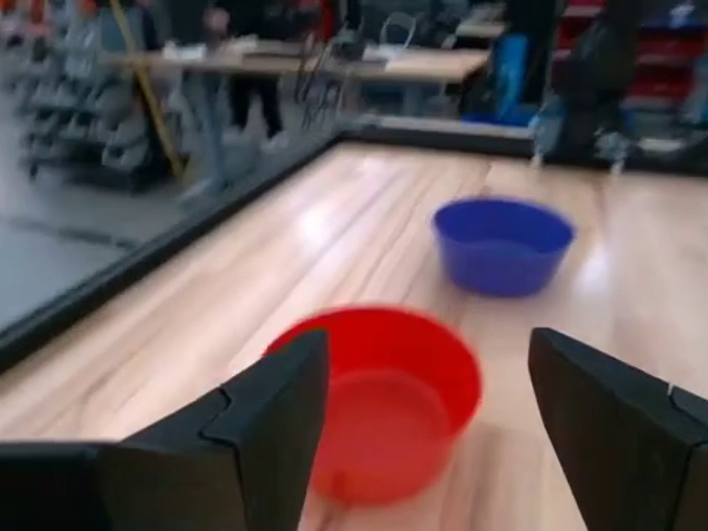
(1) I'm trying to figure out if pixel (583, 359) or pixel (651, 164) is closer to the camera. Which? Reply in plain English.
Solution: It looks like pixel (583, 359) is nearer.
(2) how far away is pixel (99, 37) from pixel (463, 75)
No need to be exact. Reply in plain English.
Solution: About 90in apart.
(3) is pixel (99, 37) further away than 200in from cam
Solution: no
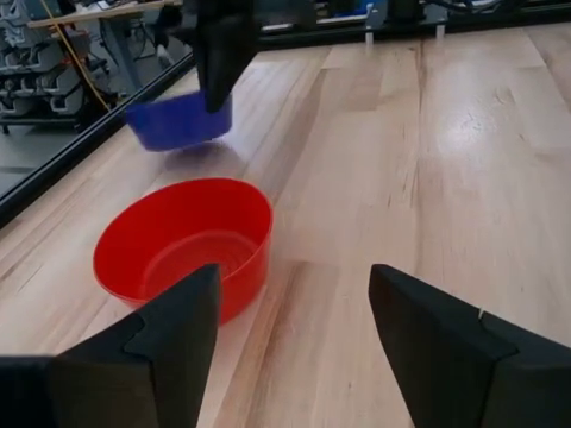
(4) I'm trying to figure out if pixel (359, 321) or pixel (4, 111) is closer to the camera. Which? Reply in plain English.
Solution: It looks like pixel (359, 321) is nearer.
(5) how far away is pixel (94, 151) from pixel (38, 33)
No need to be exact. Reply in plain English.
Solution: About 132in apart.
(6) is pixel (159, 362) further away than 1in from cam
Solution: yes
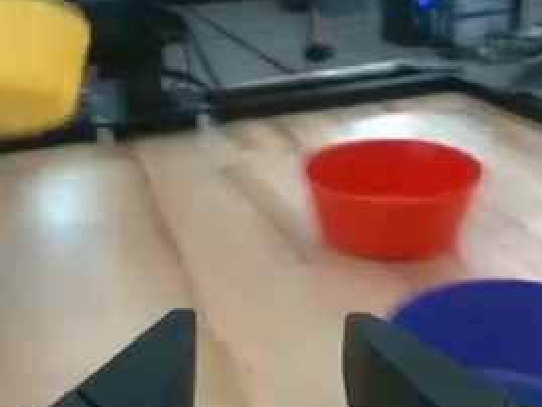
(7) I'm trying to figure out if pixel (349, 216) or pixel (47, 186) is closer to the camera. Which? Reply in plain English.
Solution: It looks like pixel (349, 216) is nearer.
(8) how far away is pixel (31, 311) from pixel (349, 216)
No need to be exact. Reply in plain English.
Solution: About 8in apart.
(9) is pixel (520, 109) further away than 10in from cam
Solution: yes
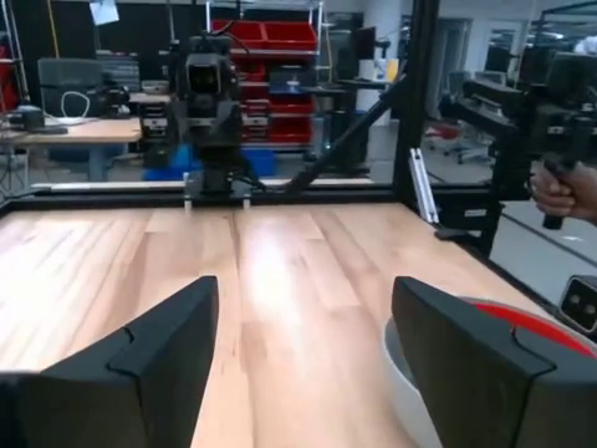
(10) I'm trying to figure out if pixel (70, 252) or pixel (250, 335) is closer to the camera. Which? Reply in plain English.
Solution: It looks like pixel (250, 335) is nearer.
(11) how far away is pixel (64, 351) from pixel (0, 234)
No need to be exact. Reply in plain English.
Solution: About 14in apart.
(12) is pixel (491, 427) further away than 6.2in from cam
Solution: no
